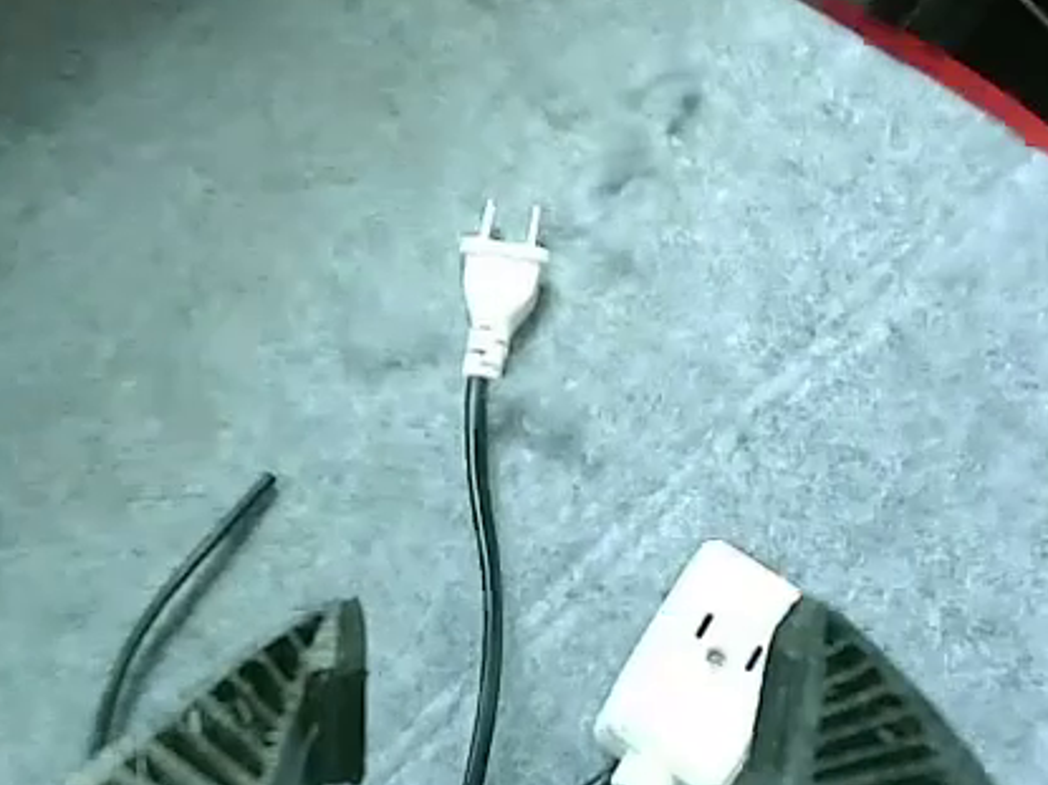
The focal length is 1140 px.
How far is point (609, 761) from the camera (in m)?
0.254
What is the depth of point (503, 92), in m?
0.335
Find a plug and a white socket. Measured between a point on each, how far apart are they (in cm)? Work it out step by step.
Plug: pixel (501, 276), depth ~ 30.4 cm
White socket: pixel (698, 677), depth ~ 24.5 cm
Offset in the image plane ~ 10.1 cm
Depth offset = 30.4 - 24.5 = 5.9 cm
Straight-line distance = sqrt(offset in the image plane**2 + depth offset**2) = sqrt(10.1**2 + 5.9**2) = 11.7 cm
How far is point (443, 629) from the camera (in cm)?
26.3
